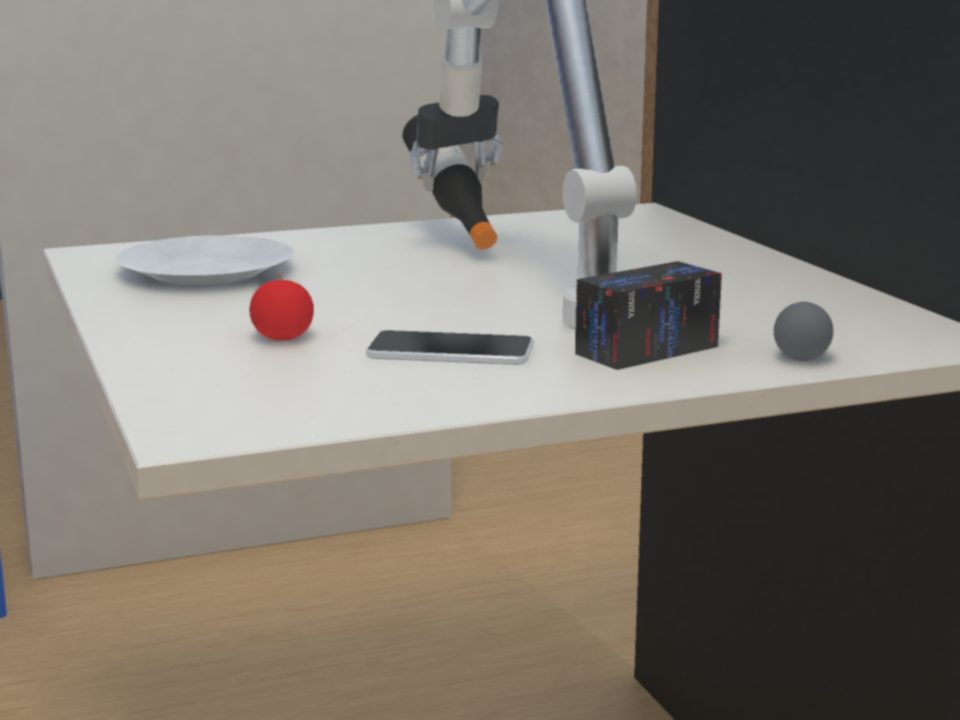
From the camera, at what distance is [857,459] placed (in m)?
1.755

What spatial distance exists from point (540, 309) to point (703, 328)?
0.220 m

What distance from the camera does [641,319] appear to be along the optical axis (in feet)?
4.577

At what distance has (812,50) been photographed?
1.755 meters

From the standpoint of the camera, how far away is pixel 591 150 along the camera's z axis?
1.490 metres

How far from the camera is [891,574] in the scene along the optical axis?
1715 millimetres

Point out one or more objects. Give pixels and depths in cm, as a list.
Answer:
- ball [803,331]: 139.2 cm
- plate [204,258]: 181.2 cm

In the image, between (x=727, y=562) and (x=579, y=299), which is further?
(x=727, y=562)

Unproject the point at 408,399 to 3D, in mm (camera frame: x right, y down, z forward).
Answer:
(-63, 35, 1311)

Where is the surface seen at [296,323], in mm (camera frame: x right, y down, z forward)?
(-182, -36, 1462)

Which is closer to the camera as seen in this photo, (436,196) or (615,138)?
(436,196)

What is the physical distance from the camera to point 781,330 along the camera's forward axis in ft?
4.608

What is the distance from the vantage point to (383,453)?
4.029ft

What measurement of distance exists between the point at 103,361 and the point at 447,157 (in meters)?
0.606

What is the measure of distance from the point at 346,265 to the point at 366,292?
0.135 m

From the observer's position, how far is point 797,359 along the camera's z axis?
4.641 feet

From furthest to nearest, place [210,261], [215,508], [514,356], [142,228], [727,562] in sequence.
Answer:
[215,508] → [142,228] → [727,562] → [210,261] → [514,356]

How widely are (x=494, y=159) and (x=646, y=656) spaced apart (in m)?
0.919
